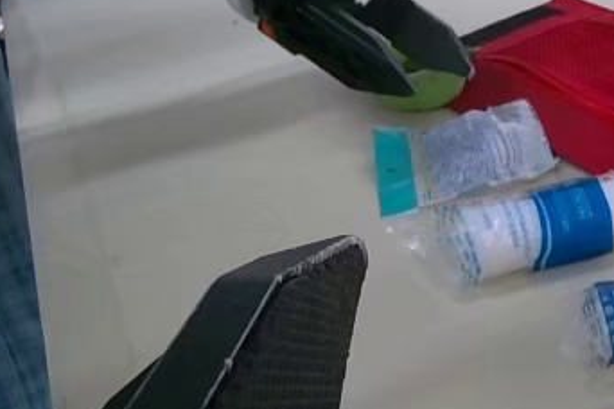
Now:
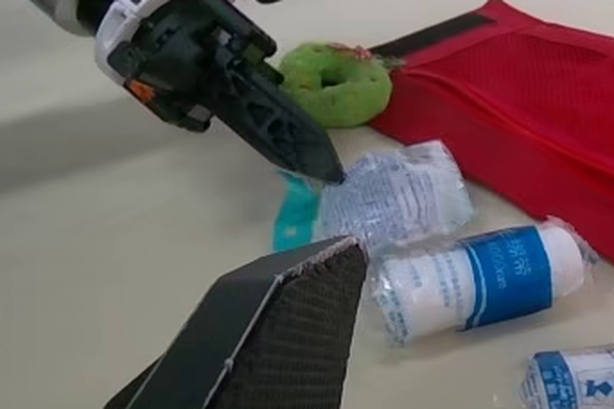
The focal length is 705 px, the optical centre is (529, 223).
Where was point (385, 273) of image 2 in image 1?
[459, 218]
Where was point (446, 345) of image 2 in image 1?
[517, 284]
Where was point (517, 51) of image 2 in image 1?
[584, 35]
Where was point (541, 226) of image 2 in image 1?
[603, 178]
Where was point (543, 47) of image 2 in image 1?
[608, 30]
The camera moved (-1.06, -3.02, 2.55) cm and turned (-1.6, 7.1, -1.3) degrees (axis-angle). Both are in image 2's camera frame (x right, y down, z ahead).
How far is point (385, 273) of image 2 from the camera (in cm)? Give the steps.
In image 1: (459, 218)
Lens distortion: small
Corrected for the turn = (459, 218) rotated by (1.6, -7.1, 1.3) degrees = (370, 195)
Disparity in y = 195 − 273 = -78 px
Pixels from centre = 195 − 223 = -28 px
Depth = (focal length × move down − pixels from centre × move ahead) / disparity = (705 × (-3.02) − (-28) × 2.55) / (-78) = (-2129.1 − (-71.4)) / (-78) = -2057.7 / (-78) = 26.4 cm
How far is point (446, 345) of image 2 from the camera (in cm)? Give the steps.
In image 1: (517, 284)
Lens distortion: small
Corrected for the turn = (517, 284) rotated by (1.6, -7.1, 1.3) degrees = (428, 263)
Disparity in y = 263 − 345 = -82 px
Pixels from centre = 263 − 223 = 40 px
Depth = (focal length × move down − pixels from centre × move ahead) / disparity = (705 × (-3.02) − 40 × 2.55) / (-82) = (-2129.1 − 102) / (-82) = -2231.1 / (-82) = 27.2 cm
